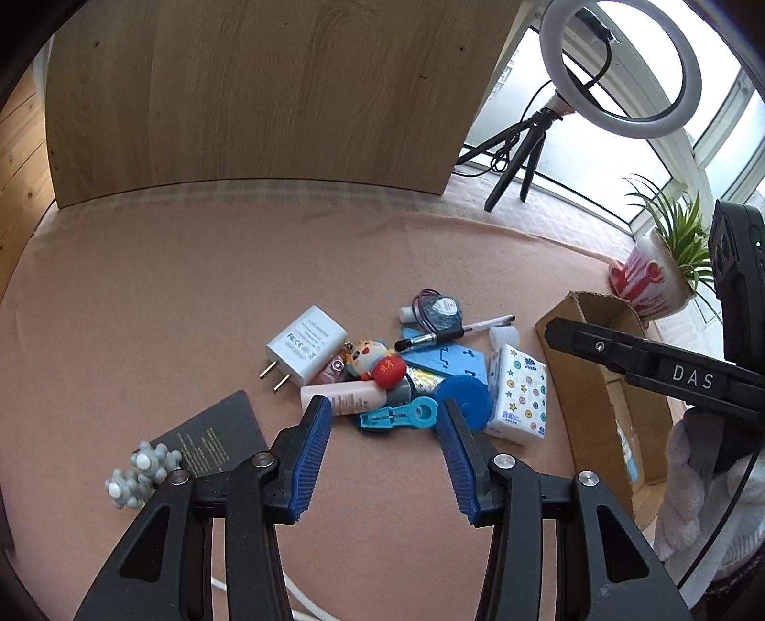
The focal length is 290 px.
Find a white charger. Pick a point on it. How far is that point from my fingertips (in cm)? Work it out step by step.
Where the fingertips would meet: pixel (383, 401), depth ~ 13.1 cm
White charger: pixel (301, 350), depth ~ 18.5 cm
Forward = object depth - fingertip depth = 18.5 - 13.1 = 5.4 cm
Right of the fingertips ~ -5.3 cm
Down from the fingertips ~ -1.8 cm
Distance = sqrt(forward**2 + right**2 + down**2) = sqrt(5.4**2 + (-5.3)**2 + (-1.8)**2) = 7.8 cm
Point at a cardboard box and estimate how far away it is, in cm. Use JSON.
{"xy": [596, 397], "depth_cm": 21.1}
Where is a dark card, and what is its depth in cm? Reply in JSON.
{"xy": [224, 434], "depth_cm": 16.1}
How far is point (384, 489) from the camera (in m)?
0.18
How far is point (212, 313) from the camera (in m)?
0.20
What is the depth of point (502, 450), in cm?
21.6
